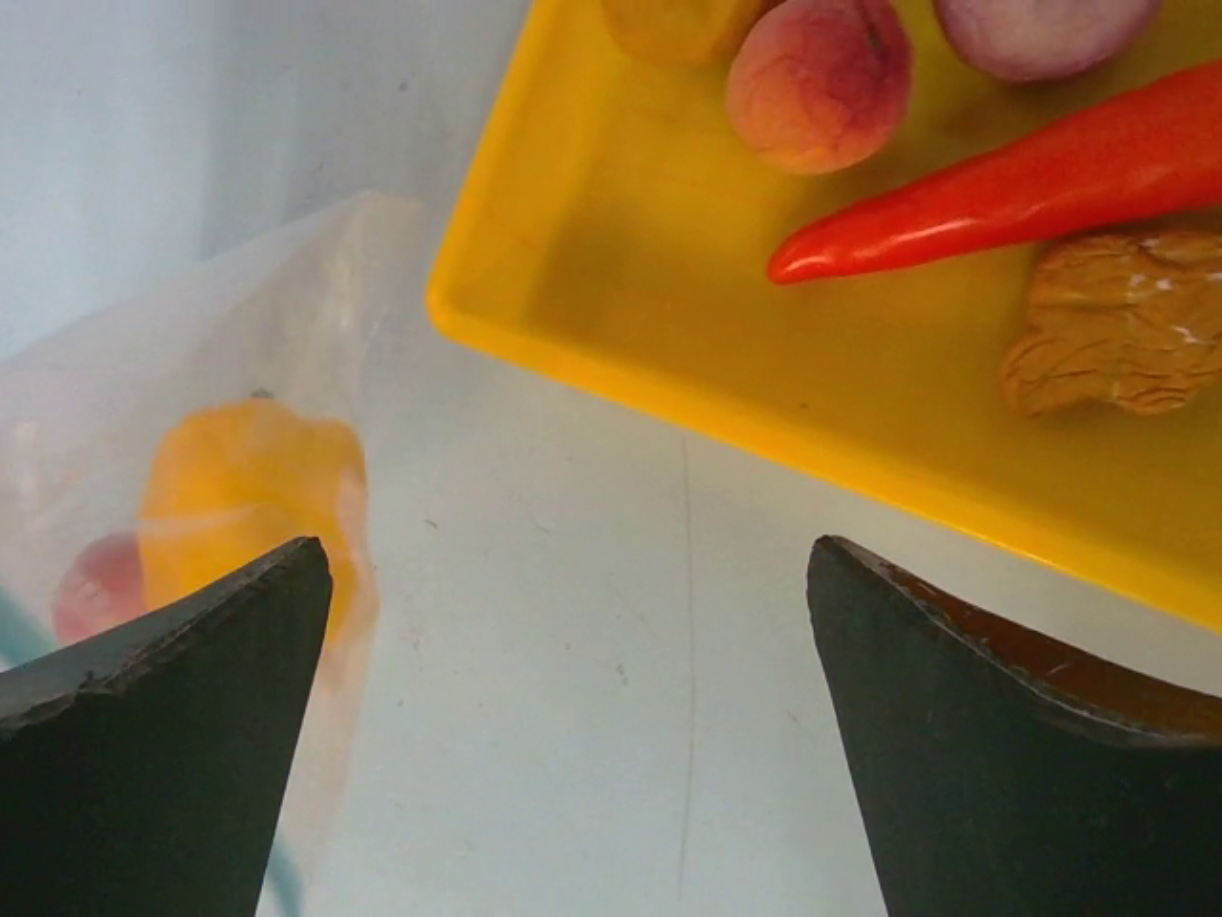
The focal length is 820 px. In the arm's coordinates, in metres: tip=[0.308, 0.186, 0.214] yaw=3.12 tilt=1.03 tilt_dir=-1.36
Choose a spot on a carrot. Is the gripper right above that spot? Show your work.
Carrot: pixel (1201, 138)
Spot straight below the gripper: (745, 552)
Error right in the image ≈ 0.152 m
Error up in the image ≈ 0.130 m
Image right, in the arm's axes = (cos(yaw), sin(yaw)) = (cos(3.12), sin(3.12)) = (-1.000, 0.022)
Image up, in the arm's axes = (-sin(yaw), cos(yaw)) = (-0.022, -1.000)
Move = error right * image right + error up * image up = 0.152 * (-1.000, 0.022) + 0.130 * (-0.022, -1.000) = (-0.155, -0.127) m
Target = tip + move = (0.308, 0.186) + (-0.155, -0.127) = (0.153, 0.059) m
Distance to move = sqrt((-0.155)^2 + (-0.127)^2) = 0.200 m
Lined up (within 0.02 m)? 0.200 >= 0.02, so no
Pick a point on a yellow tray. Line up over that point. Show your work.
Yellow tray: pixel (621, 220)
Spot straight below the gripper: (745, 552)
Error right in the image ≈ -0.049 m
Error up in the image ≈ 0.144 m
Image right, in the arm's axes = (cos(yaw), sin(yaw)) = (cos(3.12), sin(3.12)) = (-1.000, 0.022)
Image up, in the arm's axes = (-sin(yaw), cos(yaw)) = (-0.022, -1.000)
Move = error right * image right + error up * image up = -0.049 * (-1.000, 0.022) + 0.144 * (-0.022, -1.000) = (0.046, -0.145) m
Target = tip + move = (0.308, 0.186) + (0.046, -0.145) = (0.354, 0.041) m
Distance to move = sqrt(0.046^2 + (-0.145)^2) = 0.152 m
Lined up to begin with (within 0.02 m)? 0.152 >= 0.02, so no
